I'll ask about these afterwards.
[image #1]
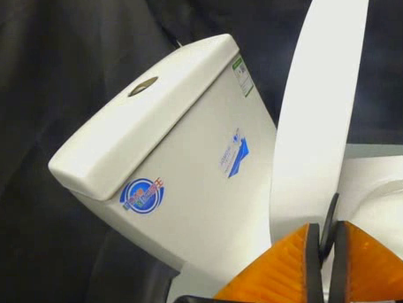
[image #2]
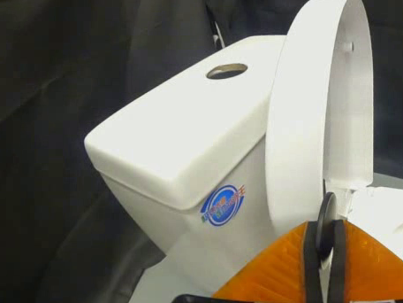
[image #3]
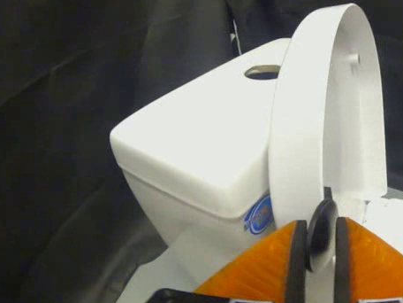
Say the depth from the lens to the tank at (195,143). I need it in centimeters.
22.8
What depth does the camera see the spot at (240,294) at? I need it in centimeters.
9.4
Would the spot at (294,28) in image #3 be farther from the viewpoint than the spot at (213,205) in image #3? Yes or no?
yes
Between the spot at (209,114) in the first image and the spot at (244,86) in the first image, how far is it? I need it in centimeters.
14.2
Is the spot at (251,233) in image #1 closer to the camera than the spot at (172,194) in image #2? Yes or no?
no
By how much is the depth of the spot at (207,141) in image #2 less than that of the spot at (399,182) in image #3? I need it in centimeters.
91.6
